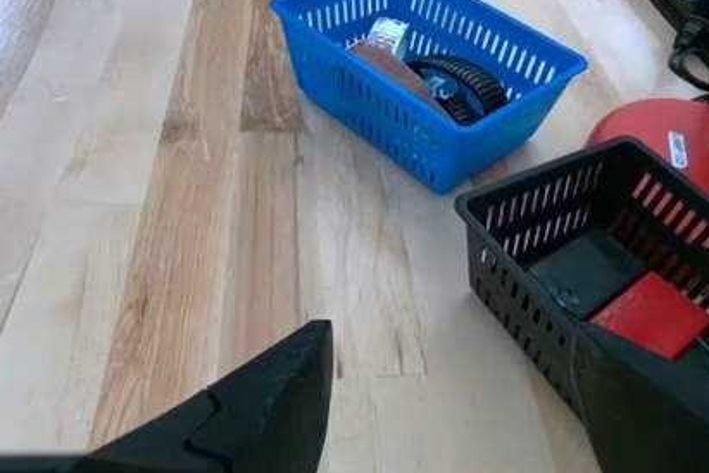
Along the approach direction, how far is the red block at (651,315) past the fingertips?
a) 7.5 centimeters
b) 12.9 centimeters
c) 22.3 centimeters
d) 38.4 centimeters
b
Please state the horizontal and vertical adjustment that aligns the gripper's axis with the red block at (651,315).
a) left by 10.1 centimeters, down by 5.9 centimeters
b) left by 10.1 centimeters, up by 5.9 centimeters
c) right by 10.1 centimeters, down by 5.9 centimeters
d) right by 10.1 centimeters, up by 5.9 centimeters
c
